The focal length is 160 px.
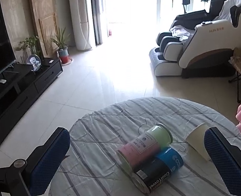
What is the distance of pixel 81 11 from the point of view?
7.386 ft

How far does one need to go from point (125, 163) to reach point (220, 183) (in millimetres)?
242

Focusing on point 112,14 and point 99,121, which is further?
point 112,14

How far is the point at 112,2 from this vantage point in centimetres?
311.6

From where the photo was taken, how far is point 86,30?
2.462 m

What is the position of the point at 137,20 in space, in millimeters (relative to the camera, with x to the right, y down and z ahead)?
(339, -1670, 3247)

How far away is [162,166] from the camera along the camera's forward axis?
12.57 inches

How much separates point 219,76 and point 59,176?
2.077 metres

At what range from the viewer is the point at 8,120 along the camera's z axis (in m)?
1.292

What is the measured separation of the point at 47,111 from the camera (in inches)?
61.19

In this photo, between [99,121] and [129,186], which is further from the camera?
[99,121]

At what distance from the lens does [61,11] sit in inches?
87.41

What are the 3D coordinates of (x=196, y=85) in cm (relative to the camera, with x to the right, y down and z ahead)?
(87.5, -13.5, 172.9)

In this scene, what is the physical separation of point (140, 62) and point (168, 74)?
509 mm

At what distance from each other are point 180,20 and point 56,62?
1713mm

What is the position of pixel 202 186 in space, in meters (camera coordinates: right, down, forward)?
(0.187, 0.219, 0.312)

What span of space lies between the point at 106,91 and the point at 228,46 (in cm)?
150.3

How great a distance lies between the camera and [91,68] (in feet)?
7.069

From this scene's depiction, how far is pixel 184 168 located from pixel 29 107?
1.676 m

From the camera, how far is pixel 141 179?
302mm

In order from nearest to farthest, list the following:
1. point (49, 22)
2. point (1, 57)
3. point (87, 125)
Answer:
point (87, 125) → point (1, 57) → point (49, 22)

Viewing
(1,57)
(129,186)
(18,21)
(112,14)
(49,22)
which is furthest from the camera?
(112,14)

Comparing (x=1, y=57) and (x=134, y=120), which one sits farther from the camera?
(x=1, y=57)
